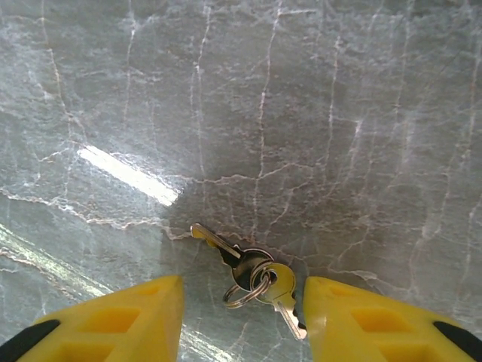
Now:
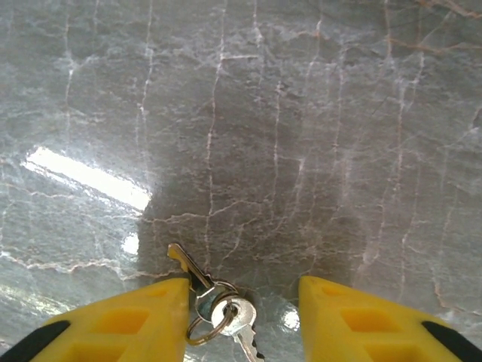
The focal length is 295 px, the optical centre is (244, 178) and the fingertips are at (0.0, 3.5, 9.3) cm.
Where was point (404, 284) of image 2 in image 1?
[469, 264]
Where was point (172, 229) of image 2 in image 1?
[221, 191]
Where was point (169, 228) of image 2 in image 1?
[219, 190]
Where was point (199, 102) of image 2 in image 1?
[254, 60]
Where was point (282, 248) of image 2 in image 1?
[332, 216]
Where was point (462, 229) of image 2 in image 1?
out of view
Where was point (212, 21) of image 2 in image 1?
out of view
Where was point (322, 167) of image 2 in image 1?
[381, 130]
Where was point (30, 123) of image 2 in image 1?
[95, 82]
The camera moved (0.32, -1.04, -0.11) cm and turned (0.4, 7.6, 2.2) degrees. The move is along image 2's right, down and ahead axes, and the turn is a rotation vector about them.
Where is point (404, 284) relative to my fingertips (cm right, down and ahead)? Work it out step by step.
Same point in image 1: (469, 264)
Lens distortion: small
Corrected for the turn = (469, 264) rotated by (-0.4, -7.6, -2.2) degrees = (416, 252)
Disparity in y = 252 - 284 = -32 px
Pixels from centre = 252 - 178 = 74 px
Depth = (focal length · move down - pixels from centre · move ahead) / disparity = (295 · (-1.04) - 74 · (-0.11)) / (-32) = (-306.8 - (-8.14)) / (-32) = -298.66 / (-32) = 9.3 cm
Right of the camera = (x - centre x) · depth / focal length = (404 - 244) · 9.3 / 295 = 5.0 cm
Down from the camera = (y - centre y) · depth / focal length = (284 - 178) · 9.3 / 295 = 3.3 cm
Offset = (right, down, depth) - fingertips = (5.0, 3.3, 9.3) - (0.0, 3.5, 9.3) = (5.0, -0.2, 0.0) cm
Would closing now pinch that exact spot? no
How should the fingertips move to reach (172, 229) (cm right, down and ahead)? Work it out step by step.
Same point in image 1: (221, 191)
Lens distortion: small
Corrected for the turn = (221, 191) rotated by (-0.4, -7.6, -2.2) degrees = (182, 195)
Disparity in y = 195 - 229 = -34 px
Pixels from centre = 195 - 178 = 17 px
Depth = (focal length · move down - pixels from centre · move ahead) / disparity = (295 · (-1.04) - 17 · (-0.11)) / (-34) = (-306.8 - (-1.87)) / (-34) = -304.93 / (-34) = 9.0 cm
Right of the camera = (x - centre x) · depth / focal length = (172 - 244) · 9.0 / 295 = -2.2 cm
Down from the camera = (y - centre y) · depth / focal length = (229 - 178) · 9.0 / 295 = 1.6 cm
Offset = (right, down, depth) - fingertips = (-2.2, 1.6, 9.0) - (0.0, 3.5, 9.3) = (-2.2, -1.9, -0.3) cm
Would closing now pinch that exact spot? no
